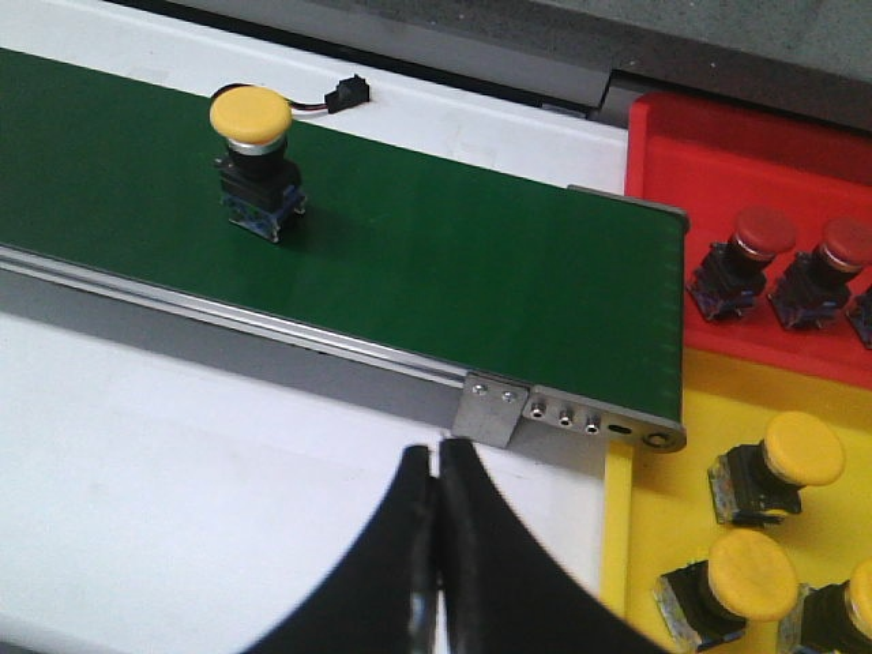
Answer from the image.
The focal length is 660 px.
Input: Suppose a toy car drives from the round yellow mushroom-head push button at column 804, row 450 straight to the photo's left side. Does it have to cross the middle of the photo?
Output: yes
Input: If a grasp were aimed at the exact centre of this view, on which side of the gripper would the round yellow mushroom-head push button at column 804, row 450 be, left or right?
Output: right
